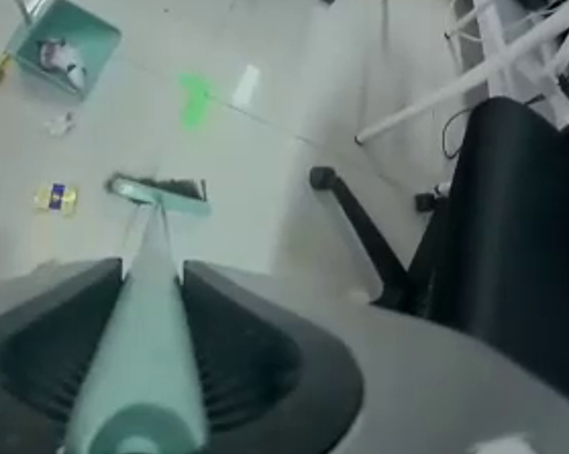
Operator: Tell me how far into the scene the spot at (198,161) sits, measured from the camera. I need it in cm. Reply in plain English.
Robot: From the lens, the spot at (198,161) is about 73.9 centimeters away.
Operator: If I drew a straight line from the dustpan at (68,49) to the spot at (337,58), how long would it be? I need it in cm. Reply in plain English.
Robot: The 3D distance between the dustpan at (68,49) and the spot at (337,58) comes to 84.0 centimeters.
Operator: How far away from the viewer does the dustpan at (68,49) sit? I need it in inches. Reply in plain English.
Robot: The range from the camera to the dustpan at (68,49) is 21.4 inches.
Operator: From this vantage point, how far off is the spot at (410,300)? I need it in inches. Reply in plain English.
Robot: The spot at (410,300) lies at roughly 30.1 inches from the camera.
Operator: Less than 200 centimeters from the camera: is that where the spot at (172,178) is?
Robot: Yes
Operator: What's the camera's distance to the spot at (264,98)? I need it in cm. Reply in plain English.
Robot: The depth of the spot at (264,98) is 82.8 centimeters.
